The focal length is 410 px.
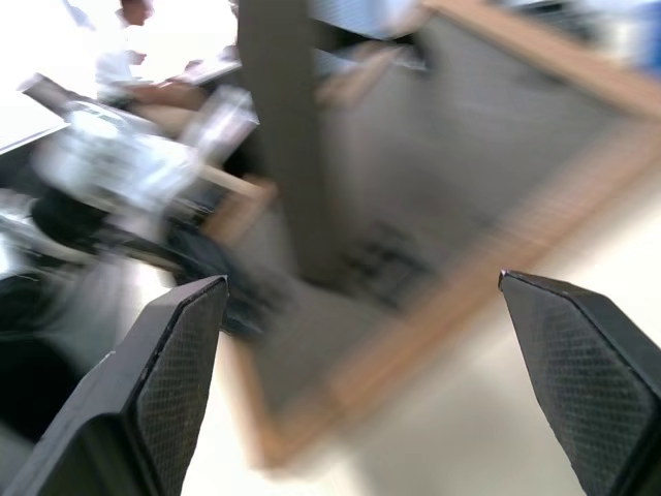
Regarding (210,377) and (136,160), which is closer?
(210,377)

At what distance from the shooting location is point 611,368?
6.4 cm

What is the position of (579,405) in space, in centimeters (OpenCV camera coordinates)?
(4.5, 2.8, 7.1)

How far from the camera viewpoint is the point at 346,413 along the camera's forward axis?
204 millimetres

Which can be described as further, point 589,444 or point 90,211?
point 90,211

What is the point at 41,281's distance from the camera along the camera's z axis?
0.305 metres

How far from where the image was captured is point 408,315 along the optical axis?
207mm

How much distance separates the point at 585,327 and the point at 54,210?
0.937 ft

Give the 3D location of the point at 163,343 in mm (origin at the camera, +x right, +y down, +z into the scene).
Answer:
(-27, 16, 67)

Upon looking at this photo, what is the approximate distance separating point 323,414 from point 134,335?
0.514 ft

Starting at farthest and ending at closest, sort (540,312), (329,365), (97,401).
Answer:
(329,365) → (540,312) → (97,401)

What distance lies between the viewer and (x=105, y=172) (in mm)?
233

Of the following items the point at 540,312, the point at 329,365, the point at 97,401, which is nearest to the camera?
the point at 97,401

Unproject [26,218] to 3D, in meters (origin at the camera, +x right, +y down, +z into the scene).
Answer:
(-0.193, -0.019, 0.260)

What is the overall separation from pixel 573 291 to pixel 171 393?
7.6cm

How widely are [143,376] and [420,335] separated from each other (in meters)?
0.159

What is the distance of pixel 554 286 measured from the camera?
0.083m

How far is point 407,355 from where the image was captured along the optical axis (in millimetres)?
199

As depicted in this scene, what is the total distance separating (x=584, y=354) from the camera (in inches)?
2.77

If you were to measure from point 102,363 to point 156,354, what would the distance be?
0.47 inches

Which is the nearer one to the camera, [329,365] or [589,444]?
[589,444]

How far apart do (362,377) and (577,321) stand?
0.146 m

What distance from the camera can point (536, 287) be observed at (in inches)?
3.46
